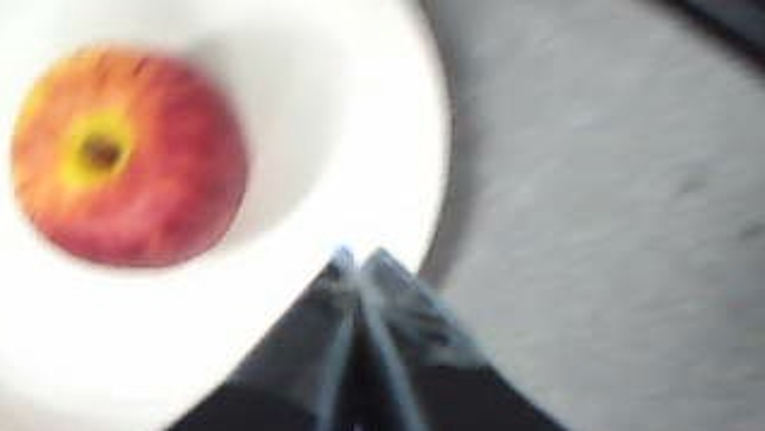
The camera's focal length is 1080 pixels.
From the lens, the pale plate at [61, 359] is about 14 in away.
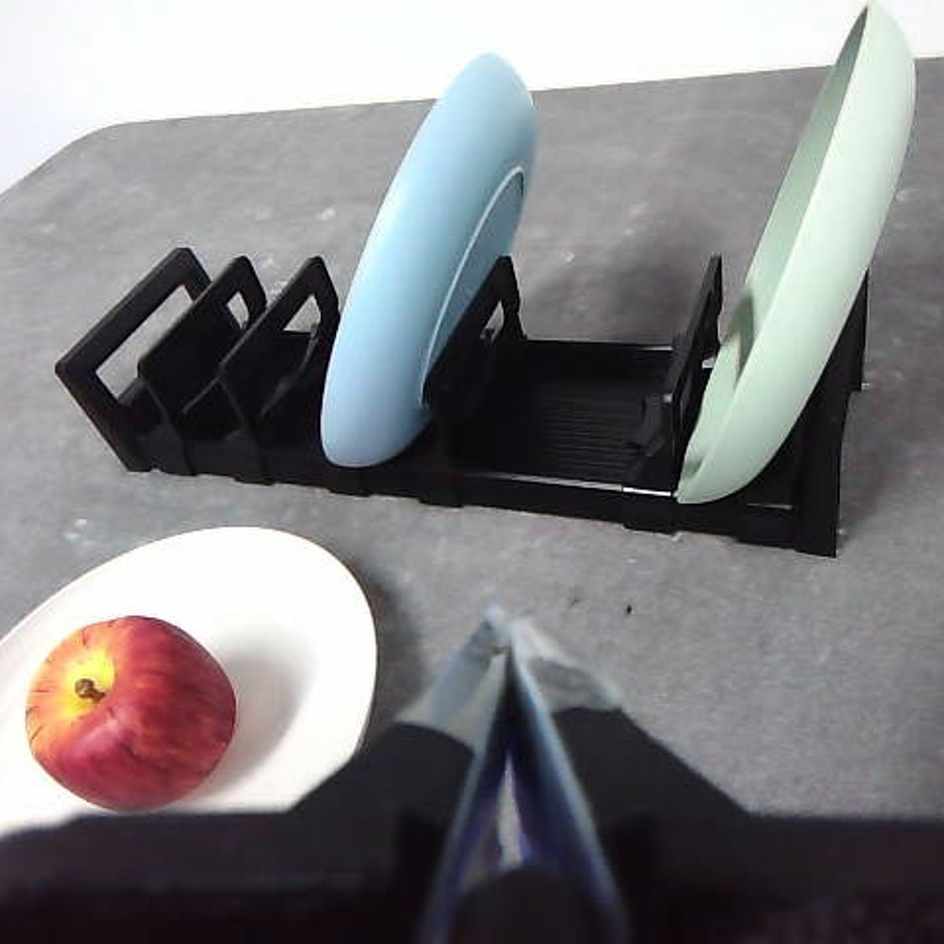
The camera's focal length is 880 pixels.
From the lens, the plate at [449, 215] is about 13 in away.
